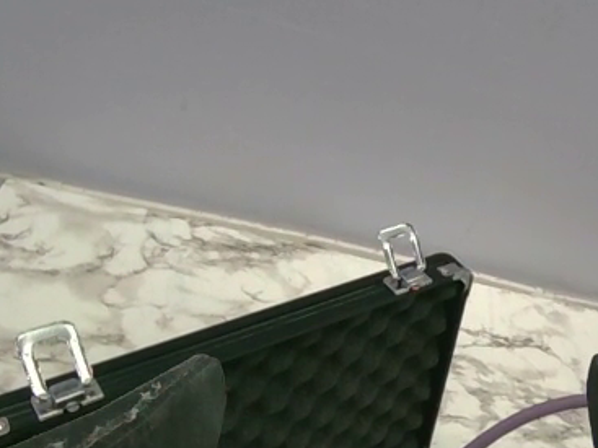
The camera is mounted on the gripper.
Which one is farther, camera-wise: the point at (x=52, y=251) or the lid seen at (x=315, y=372)?
A: the lid seen at (x=315, y=372)
B: the point at (x=52, y=251)
B
Find the distance between the point at (x=339, y=311) and the camera.
A: 0.408 metres
B: 0.610 metres
A
How long would a straight line from the lid seen at (x=315, y=372) to the point at (x=123, y=375) be?
A: 0.187 metres
B: 0.083 metres
C: 0.125 metres
D: 0.056 metres
C
The point at (x=310, y=153) vs the point at (x=514, y=5): is the first one nearer the camera?
A: Yes
B: No
B
Give the depth of the point at (x=123, y=375) relative to the camera.
A: 0.358 metres
B: 0.203 metres
A
How far into the scene is the point at (x=178, y=127), counting from the camera?
A: 0.440 metres
B: 0.267 metres
C: 0.727 metres
C
Guess how far the point at (x=501, y=264) is from the lens.
A: 0.242 metres
B: 1.395 metres
C: 0.434 metres
D: 0.778 metres
D
